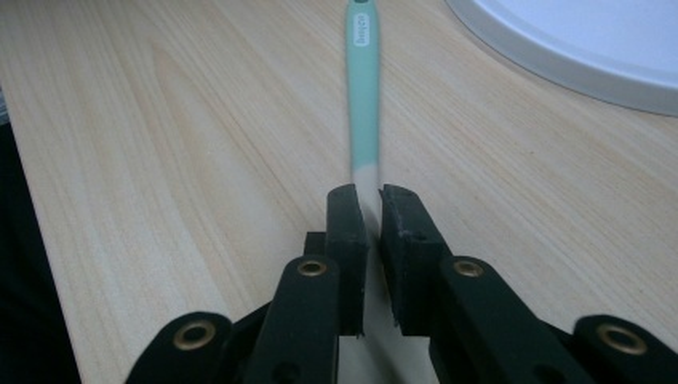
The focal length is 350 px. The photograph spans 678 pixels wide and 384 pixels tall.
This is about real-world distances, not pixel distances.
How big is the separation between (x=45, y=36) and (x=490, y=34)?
21.8cm

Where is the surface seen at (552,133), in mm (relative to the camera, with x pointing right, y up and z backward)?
(84, 23, -135)

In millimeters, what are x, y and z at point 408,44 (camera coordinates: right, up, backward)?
(33, 70, -163)

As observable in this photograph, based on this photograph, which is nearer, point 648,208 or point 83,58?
point 648,208

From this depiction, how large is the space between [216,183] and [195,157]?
16 millimetres

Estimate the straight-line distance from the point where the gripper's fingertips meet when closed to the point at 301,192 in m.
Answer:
0.027

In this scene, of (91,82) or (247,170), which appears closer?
(247,170)

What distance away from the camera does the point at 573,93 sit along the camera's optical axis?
145 millimetres

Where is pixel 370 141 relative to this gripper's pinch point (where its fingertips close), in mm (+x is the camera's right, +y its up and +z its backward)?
(3, 25, -18)

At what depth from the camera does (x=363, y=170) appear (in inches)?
4.57

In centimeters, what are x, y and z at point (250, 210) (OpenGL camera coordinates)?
(-3.1, -0.7, -12.3)

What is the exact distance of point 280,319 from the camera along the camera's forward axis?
0.182 ft

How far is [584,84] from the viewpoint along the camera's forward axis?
0.142 meters

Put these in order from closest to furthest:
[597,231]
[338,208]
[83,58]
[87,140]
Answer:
[338,208], [597,231], [87,140], [83,58]

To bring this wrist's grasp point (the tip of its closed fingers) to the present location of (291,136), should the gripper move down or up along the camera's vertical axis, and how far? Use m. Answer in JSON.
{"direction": "up", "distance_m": 0.028}

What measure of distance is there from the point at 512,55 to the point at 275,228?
0.417ft

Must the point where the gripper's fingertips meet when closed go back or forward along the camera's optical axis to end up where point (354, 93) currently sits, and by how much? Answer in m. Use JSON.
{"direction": "forward", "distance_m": 0.031}

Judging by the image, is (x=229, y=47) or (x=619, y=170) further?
(x=229, y=47)

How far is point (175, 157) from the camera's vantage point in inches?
5.32

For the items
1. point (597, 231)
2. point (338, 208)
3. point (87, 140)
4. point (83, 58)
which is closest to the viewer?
point (338, 208)

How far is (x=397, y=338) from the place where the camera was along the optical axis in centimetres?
9.6

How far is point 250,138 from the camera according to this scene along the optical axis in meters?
0.138

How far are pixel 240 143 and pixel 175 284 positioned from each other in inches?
2.25

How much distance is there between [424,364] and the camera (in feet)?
0.319

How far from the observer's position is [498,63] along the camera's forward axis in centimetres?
15.6

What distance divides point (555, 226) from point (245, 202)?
0.351ft

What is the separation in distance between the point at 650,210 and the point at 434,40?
0.109 metres
